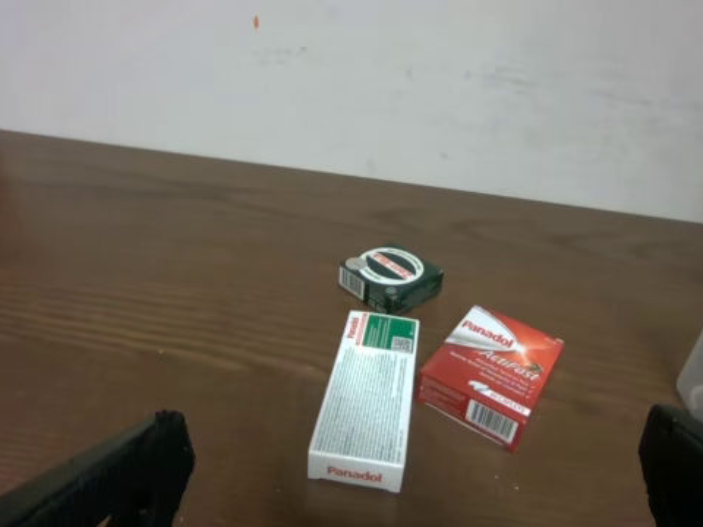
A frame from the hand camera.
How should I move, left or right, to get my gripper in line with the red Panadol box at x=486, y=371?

right

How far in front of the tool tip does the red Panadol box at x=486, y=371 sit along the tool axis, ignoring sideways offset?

6.7in

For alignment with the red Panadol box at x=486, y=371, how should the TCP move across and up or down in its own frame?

right: 2.0in and down: 4.7in

